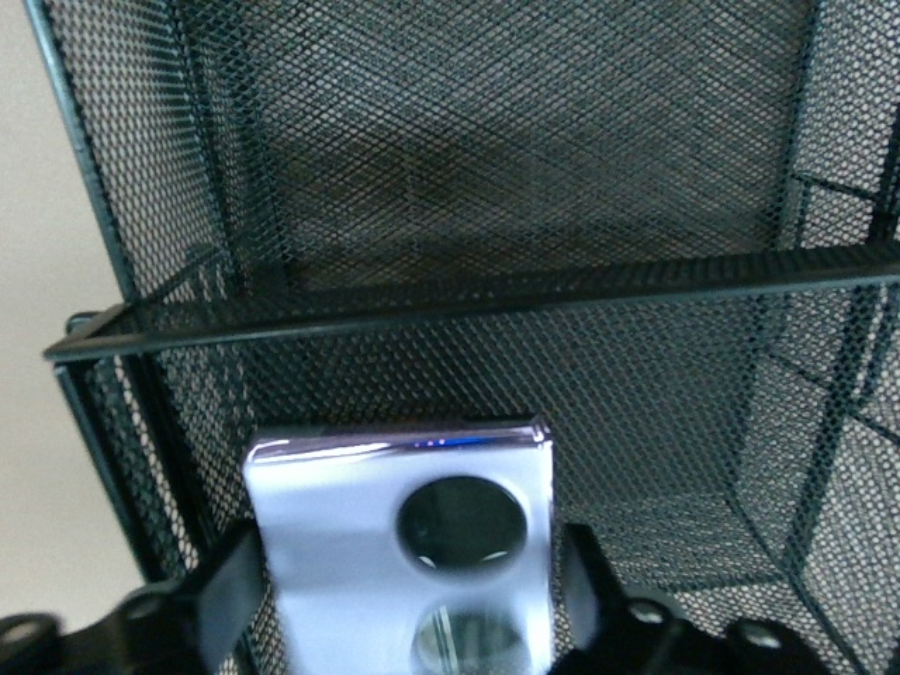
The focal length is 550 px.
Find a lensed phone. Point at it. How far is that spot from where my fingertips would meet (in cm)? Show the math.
Where the fingertips would meet: at (417, 537), depth ≈ 16.4 cm
Lensed phone: at (401, 564), depth ≈ 13.7 cm
Ahead = object depth − fingertip depth = 13.7 − 16.4 = -2.7 cm
Right of the fingertips ≈ -0.2 cm
Down from the fingertips ≈ -0.3 cm
Distance = √(ahead² + right² + down²) = √((-2.7)² + (-0.2)² + (-0.3)²) = 2.7 cm
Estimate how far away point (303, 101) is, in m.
0.228
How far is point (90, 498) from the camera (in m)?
0.298
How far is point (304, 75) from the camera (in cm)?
22.4
